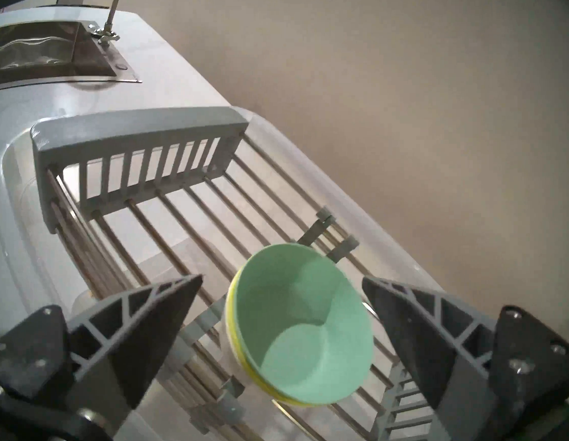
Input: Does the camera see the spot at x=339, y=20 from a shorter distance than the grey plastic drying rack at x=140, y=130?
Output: no
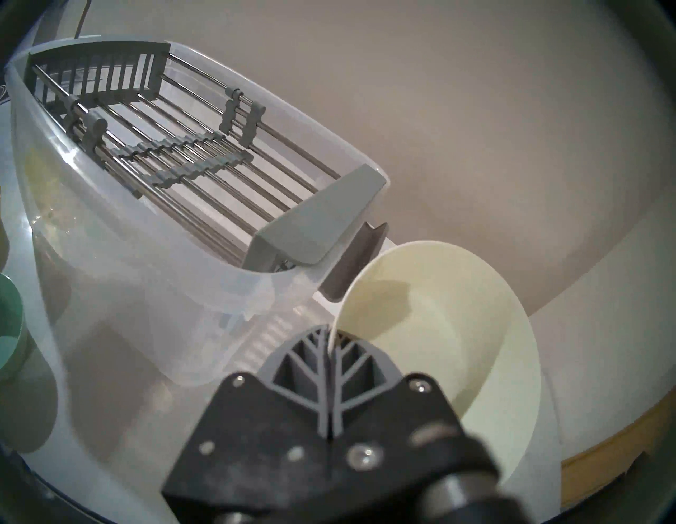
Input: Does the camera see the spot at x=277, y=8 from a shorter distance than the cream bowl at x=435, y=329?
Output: no
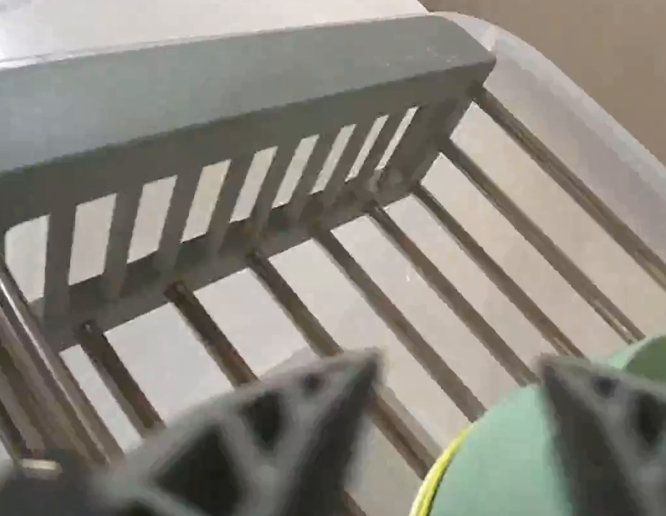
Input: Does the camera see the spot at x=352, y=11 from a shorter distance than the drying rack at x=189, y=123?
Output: no
